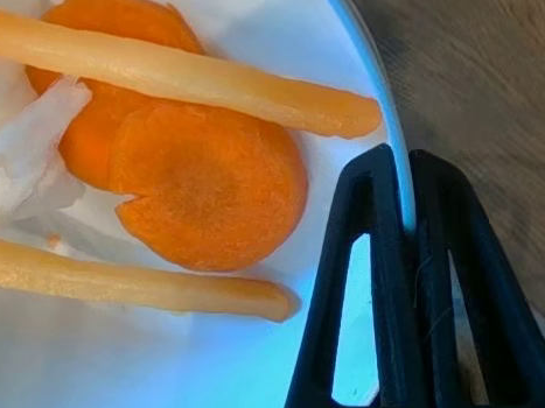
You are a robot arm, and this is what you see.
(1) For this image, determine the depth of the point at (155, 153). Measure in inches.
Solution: It's roughly 5.8 inches from the lens.
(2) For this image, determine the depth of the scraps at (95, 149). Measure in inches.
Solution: It's roughly 6.0 inches from the lens.
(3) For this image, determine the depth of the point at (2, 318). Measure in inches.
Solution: It's roughly 6.5 inches from the lens.
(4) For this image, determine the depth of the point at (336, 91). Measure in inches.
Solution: It's roughly 5.3 inches from the lens.
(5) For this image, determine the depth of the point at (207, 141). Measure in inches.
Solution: It's roughly 5.6 inches from the lens.
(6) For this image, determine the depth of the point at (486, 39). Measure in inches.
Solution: It's roughly 22.9 inches from the lens.
